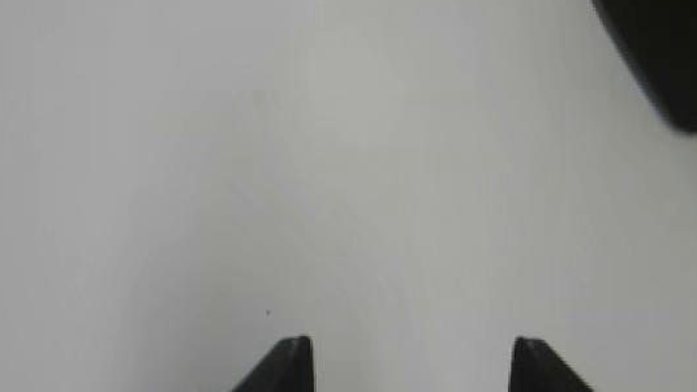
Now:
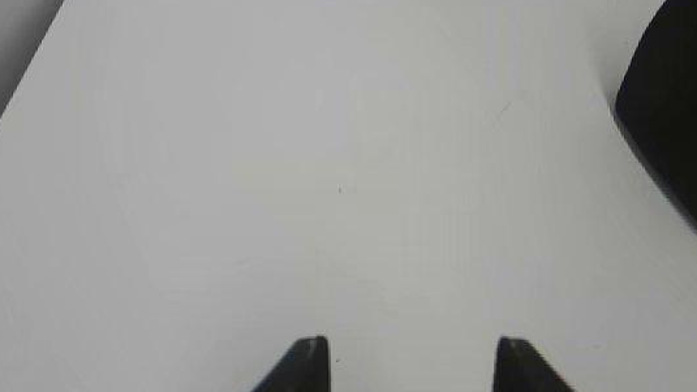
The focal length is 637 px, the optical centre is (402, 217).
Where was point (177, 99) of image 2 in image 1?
[29, 20]
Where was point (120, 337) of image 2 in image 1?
out of view
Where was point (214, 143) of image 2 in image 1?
[80, 81]
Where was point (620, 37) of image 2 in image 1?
out of view
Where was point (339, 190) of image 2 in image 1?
[241, 137]
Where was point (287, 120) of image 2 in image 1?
[171, 42]
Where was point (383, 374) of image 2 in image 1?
hidden
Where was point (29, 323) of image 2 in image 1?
out of view
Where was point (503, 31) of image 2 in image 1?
out of view
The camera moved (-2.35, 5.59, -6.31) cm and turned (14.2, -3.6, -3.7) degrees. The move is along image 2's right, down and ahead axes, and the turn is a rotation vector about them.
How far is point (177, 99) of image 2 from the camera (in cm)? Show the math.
Same point in image 1: (29, 20)
Lens distortion: small
Corrected for the turn = (29, 20) rotated by (-14.2, 3.6, 3.7) degrees = (104, 167)
Shift in x = 104 - 177 = -73 px
Pixels from centre = 104 - 402 = -298 px
Depth = (focal length * move right - pixels from centre * move ahead) / shift = (637 * (-2.35) - (-298) * (-6.31)) / (-73) = (-1496.95 - 1880.38) / (-73) = -3377.33 / (-73) = 46.3 cm
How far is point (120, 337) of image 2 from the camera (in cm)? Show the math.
Same point in image 1: out of view, so can't triangulate
Depth ~ 33.1 cm
